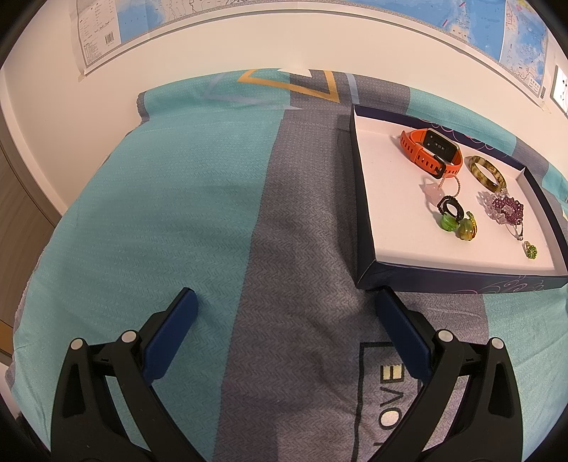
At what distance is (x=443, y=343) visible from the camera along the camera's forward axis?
0.182 ft

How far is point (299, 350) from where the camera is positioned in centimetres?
9.5

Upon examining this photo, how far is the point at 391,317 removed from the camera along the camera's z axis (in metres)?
0.088

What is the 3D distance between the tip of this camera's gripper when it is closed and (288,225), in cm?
3.8

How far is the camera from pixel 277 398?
0.262 ft

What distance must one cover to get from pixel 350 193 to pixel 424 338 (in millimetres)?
113

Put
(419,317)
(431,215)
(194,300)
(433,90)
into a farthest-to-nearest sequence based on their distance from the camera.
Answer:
(433,90)
(431,215)
(194,300)
(419,317)

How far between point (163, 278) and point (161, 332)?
0.183 ft

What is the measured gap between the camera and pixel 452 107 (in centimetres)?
21.6

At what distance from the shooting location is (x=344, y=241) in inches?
5.12

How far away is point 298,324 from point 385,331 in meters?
0.047

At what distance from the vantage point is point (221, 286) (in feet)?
0.379

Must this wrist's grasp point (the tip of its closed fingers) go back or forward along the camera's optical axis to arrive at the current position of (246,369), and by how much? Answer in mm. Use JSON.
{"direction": "back", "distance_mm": 42}

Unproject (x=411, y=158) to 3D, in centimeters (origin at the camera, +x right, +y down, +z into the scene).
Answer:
(12.0, -6.7, 17.6)

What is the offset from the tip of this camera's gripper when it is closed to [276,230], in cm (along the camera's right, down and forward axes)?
(-0.6, -3.4, 0.6)

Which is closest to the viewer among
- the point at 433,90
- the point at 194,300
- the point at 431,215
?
the point at 194,300

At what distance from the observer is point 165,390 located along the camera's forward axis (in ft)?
0.255

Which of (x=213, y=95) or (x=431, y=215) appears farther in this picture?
(x=213, y=95)

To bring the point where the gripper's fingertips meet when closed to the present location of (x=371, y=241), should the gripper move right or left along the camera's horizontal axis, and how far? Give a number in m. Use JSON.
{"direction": "right", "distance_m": 0.042}

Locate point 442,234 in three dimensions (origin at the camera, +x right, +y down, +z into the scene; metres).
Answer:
(0.115, 0.004, 0.131)

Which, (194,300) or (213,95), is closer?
(194,300)

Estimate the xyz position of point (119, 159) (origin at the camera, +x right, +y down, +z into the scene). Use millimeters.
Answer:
(-207, -86, 204)

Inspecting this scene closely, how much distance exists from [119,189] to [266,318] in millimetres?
190

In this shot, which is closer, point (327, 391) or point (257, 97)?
point (327, 391)

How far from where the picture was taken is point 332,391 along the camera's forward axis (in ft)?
0.265

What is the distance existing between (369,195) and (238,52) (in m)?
0.271
